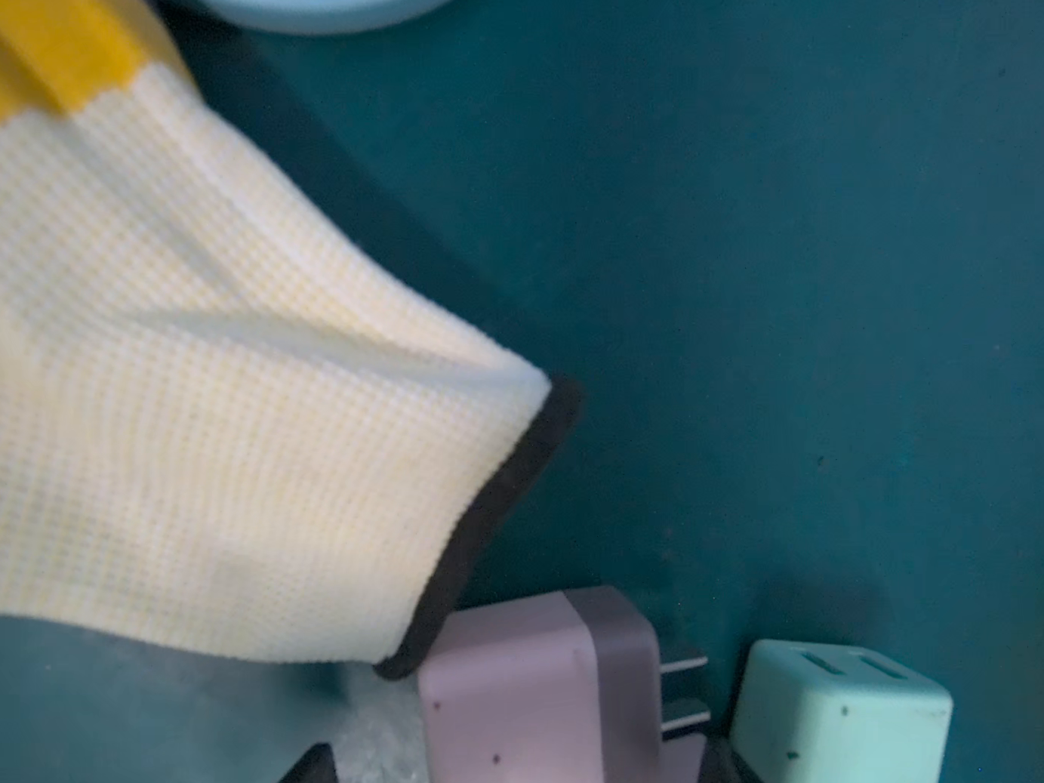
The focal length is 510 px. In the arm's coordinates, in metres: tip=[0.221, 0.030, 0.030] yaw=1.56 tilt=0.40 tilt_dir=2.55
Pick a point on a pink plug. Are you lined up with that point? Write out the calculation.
Pink plug: pixel (525, 723)
Spot straight below the gripper: (520, 734)
Offset right in the picture ≈ 0.000 m
Offset up in the picture ≈ 0.005 m
Picture right, in the arm's axes = (cos(yaw), sin(yaw)) = (cos(1.56), sin(1.56)) = (0.011, 1.000)
Picture up, in the arm's axes = (-sin(yaw), cos(yaw)) = (-1.000, 0.011)
Move = offset right * picture right + offset up * picture up = 0.000 * (0.011, 1.000) + 0.005 * (-1.000, 0.011) = (-0.005, 0.000) m
Goal = tip + move = (0.221, 0.030) + (-0.005, 0.000) = (0.216, 0.030) m
Length of the move = sqrt((-0.005)^2 + 0.000^2) = 0.005 m
Lined up (within 0.02 m)? 0.005 < 0.02, so yes
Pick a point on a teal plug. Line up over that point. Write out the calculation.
Teal plug: pixel (845, 738)
Spot straight below the gripper: (520, 734)
Offset right in the picture ≈ 0.072 m
Offset up in the picture ≈ -0.010 m
Picture right, in the arm's axes = (cos(yaw), sin(yaw)) = (cos(1.56), sin(1.56)) = (0.011, 1.000)
Picture up, in the arm's axes = (-sin(yaw), cos(yaw)) = (-1.000, 0.011)
Move = offset right * picture right + offset up * picture up = 0.072 * (0.011, 1.000) + (-0.010) * (-1.000, 0.011) = (0.011, 0.072) m
Goal = tip + move = (0.221, 0.030) + (0.011, 0.072) = (0.232, 0.102) m
Length of the move = sqrt(0.011^2 + 0.072^2) = 0.073 m
Lined up before the move (within 0.02 m)? 0.073 >= 0.02, so no
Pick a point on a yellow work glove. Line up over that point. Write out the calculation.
Yellow work glove: pixel (117, 401)
Spot straight below the gripper: (520, 734)
Offset right in the picture ≈ -0.056 m
Offset up in the picture ≈ 0.059 m
Picture right, in the arm's axes = (cos(yaw), sin(yaw)) = (cos(1.56), sin(1.56)) = (0.011, 1.000)
Picture up, in the arm's axes = (-sin(yaw), cos(yaw)) = (-1.000, 0.011)
Move = offset right * picture right + offset up * picture up = -0.056 * (0.011, 1.000) + 0.059 * (-1.000, 0.011) = (-0.060, -0.055) m
Goal = tip + move = (0.221, 0.030) + (-0.060, -0.055) = (0.161, -0.025) m
Length of the move = sqrt((-0.060)^2 + (-0.055)^2) = 0.081 m
Lined up before the move (within 0.02 m)? 0.081 >= 0.02, so no
